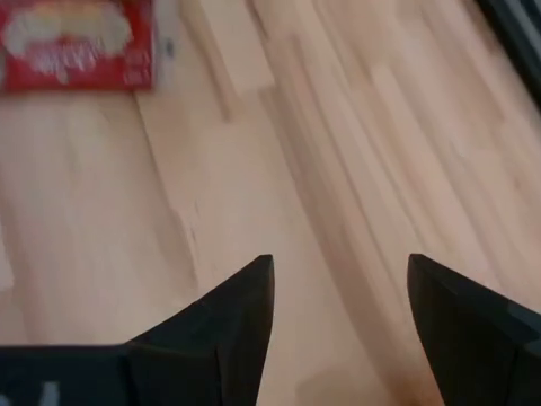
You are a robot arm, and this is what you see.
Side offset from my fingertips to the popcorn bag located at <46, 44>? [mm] 266 mm left to line up with the popcorn bag located at <46, 44>.
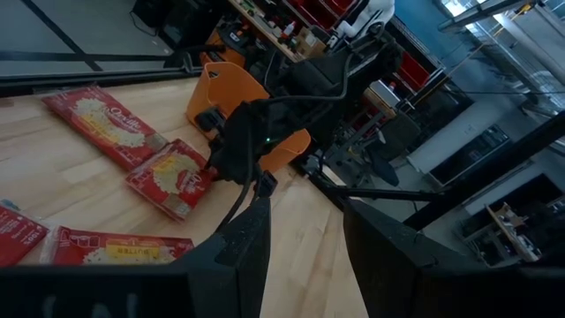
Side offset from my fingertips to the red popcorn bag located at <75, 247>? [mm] 240 mm left to line up with the red popcorn bag located at <75, 247>.
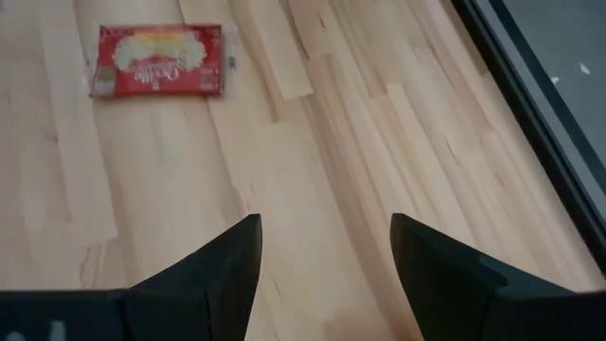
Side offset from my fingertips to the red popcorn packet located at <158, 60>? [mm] 196 mm left to line up with the red popcorn packet located at <158, 60>.
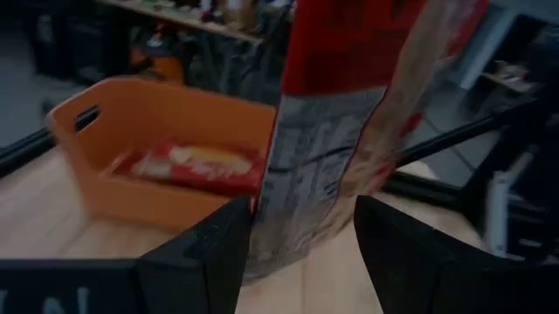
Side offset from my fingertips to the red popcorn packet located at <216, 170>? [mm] 97 mm left to line up with the red popcorn packet located at <216, 170>.
